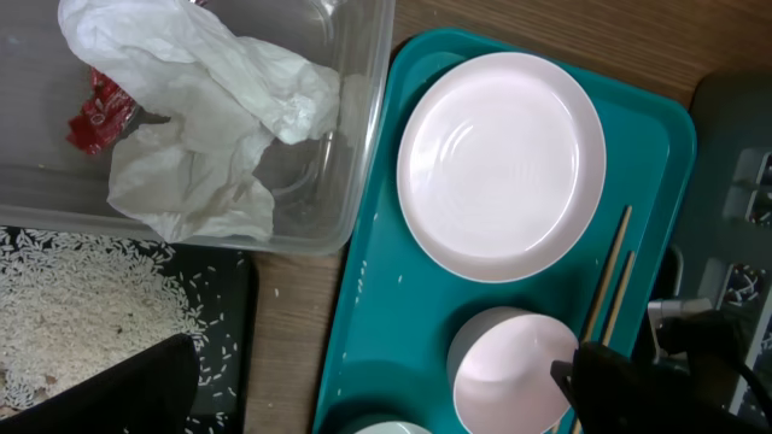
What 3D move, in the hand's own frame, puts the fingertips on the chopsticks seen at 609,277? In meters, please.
Shift 0.215 meters right, 0.145 meters down and 0.243 meters forward.
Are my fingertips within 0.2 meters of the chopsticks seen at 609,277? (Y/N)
N
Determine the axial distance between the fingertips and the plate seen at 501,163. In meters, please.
0.249 meters ahead.
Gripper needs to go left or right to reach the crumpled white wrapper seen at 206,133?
Left.
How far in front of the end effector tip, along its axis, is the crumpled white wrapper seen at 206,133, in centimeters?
Approximately 15.7 centimeters.
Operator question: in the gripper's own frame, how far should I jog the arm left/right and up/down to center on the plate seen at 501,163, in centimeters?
The in-plane displacement from the gripper axis to the plate seen at 501,163 amounts to 9.7 centimeters right and 3.2 centimeters down.
